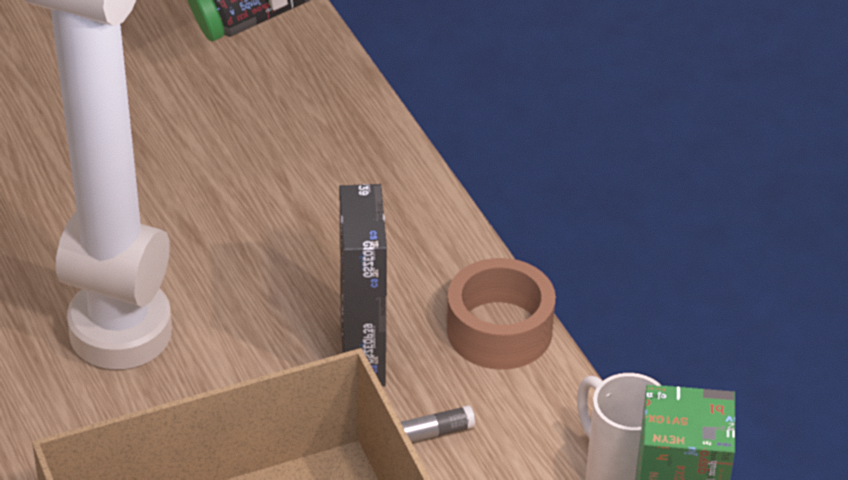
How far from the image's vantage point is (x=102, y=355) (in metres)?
2.27

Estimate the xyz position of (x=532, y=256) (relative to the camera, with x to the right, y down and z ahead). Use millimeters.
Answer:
(154, 23, 3436)

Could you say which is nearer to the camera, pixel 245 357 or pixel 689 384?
pixel 245 357

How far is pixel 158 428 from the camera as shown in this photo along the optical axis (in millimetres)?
2101

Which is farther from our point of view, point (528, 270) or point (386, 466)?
point (528, 270)

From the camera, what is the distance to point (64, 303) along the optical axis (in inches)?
92.21

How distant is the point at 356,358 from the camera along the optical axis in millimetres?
2141

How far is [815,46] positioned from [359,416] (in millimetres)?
1786

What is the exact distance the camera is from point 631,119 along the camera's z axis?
143.70 inches

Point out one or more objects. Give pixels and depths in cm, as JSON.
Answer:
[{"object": "battery", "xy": [439, 423], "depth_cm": 221.4}, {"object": "mug", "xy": [613, 424], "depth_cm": 209.1}]

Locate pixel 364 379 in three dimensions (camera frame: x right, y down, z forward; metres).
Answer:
(-0.053, 0.123, 2.139)

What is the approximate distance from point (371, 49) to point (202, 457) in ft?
5.53

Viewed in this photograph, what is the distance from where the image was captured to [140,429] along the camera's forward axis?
2.09 metres

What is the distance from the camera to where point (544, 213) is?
349.9 centimetres

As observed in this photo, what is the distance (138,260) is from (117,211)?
5.6cm

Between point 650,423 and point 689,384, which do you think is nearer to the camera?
point 650,423

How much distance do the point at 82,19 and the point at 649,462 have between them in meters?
0.59

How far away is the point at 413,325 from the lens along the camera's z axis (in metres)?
2.33
